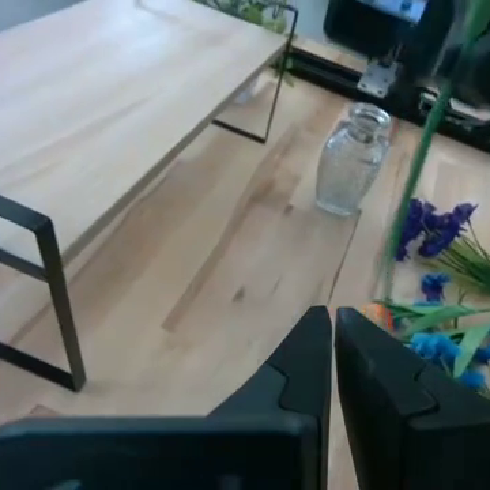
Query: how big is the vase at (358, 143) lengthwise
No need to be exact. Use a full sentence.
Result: The length of the vase at (358, 143) is about 12 cm.
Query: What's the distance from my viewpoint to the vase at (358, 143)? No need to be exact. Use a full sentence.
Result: The z-distance from the camera to the vase at (358, 143) is 45 cm.
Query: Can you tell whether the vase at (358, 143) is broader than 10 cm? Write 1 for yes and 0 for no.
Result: 0
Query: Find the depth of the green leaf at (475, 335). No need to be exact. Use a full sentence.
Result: In this image, the depth of the green leaf at (475, 335) is roughly 40 cm.
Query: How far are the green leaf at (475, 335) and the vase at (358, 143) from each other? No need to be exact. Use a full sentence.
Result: Measured point to point, the green leaf at (475, 335) and the vase at (358, 143) are 22 cm apart.
